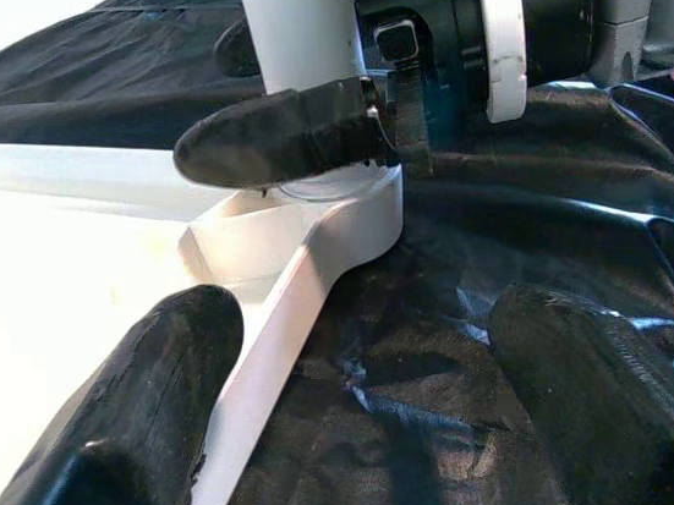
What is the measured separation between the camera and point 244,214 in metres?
0.201

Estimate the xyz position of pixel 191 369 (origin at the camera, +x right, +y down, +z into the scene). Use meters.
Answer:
(-0.023, 0.018, 0.076)

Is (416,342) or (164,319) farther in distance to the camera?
(416,342)

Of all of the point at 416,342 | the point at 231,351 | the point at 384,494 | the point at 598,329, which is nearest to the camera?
the point at 598,329

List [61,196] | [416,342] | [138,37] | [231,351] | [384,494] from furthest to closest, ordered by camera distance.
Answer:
[138,37], [61,196], [416,342], [384,494], [231,351]

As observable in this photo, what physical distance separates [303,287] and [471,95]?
0.273 ft

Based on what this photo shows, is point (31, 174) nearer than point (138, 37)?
Yes

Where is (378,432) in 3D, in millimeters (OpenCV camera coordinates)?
(13, 57, 158)

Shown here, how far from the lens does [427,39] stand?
145 mm

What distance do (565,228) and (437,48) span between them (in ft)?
0.376

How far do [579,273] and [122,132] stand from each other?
0.955ft

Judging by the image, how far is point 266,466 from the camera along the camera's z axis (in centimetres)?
15.4

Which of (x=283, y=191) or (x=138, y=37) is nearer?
(x=283, y=191)

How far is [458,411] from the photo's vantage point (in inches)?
6.21

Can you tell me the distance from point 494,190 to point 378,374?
0.396ft

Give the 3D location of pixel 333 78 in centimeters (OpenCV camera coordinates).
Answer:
(-0.1, -6.1, 17.4)

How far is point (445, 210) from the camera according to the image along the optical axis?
0.240 m

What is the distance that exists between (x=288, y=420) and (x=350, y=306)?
55mm

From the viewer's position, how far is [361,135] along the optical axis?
0.471 ft

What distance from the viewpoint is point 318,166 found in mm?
154

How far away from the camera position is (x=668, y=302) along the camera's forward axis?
0.599 ft

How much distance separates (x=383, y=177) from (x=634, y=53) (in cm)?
9.3

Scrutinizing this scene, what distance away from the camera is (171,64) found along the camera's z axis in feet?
1.615
